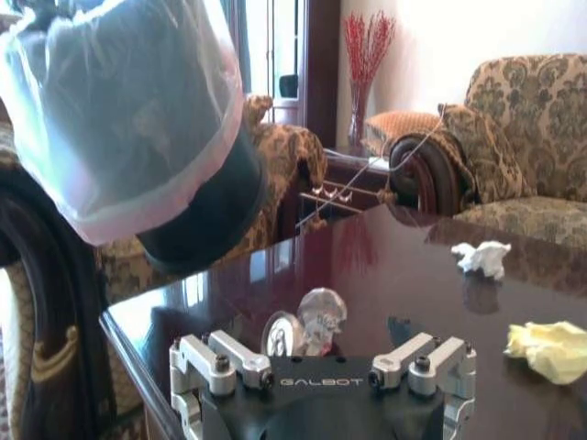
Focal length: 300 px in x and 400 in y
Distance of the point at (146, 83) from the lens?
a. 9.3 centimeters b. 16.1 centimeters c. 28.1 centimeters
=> c.
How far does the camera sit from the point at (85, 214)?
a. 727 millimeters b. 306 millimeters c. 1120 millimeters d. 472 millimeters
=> b.
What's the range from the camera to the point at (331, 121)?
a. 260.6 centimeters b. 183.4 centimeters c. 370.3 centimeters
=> a.
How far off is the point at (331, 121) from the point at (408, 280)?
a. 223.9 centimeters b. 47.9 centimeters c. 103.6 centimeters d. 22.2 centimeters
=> a.
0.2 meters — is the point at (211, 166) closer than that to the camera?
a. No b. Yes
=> a.
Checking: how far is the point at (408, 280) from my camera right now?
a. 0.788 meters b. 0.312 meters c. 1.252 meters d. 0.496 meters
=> d.
